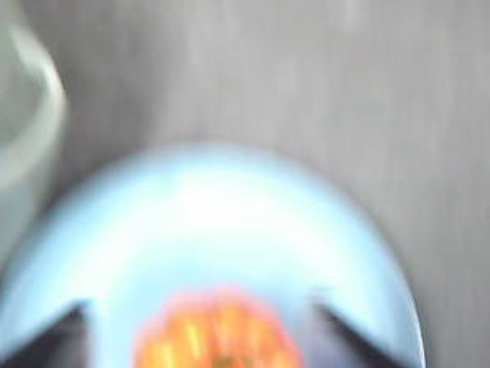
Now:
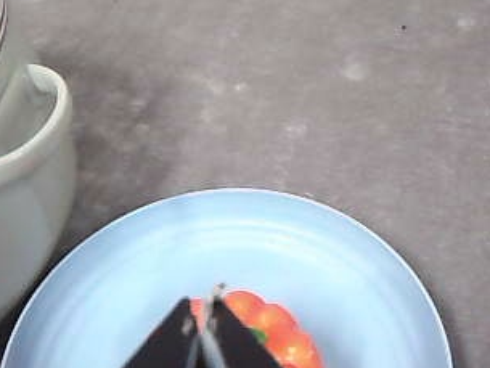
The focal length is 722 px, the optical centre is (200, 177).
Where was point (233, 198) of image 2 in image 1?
[223, 169]
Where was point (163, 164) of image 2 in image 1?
[148, 112]
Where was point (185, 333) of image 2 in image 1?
on the gripper
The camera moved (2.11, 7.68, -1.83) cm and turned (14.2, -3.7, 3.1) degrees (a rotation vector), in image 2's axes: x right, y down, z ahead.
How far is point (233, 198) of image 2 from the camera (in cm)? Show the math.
Same point in image 1: (223, 169)
Lens distortion: small
With the camera's turn undone = (223, 169) rotated by (-14.2, 3.7, -3.1) degrees = (276, 349)
Shift in y = 349 - 198 = 151 px
Pixels from centre = 349 - 177 = 172 px
Depth = (focal length × move down - pixels from centre × move ahead) / shift = (722 × 7.68 - 172 × (-1.83)) / 151 = (5544.96 - (-314.76)) / 151 = 5859.72 / 151 = 38.8 cm
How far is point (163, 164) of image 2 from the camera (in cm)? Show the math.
Same point in image 1: (148, 112)
Lens distortion: small
With the camera's turn undone = (148, 112) rotated by (-14.2, 3.7, -3.1) degrees = (196, 294)
Shift in y = 294 - 164 = 130 px
Pixels from centre = 294 - 177 = 117 px
Depth = (focal length × move down - pixels from centre × move ahead) / shift = (722 × 7.68 - 117 × (-1.83)) / 130 = (5544.96 - (-214.11)) / 130 = 5759.07 / 130 = 44.3 cm
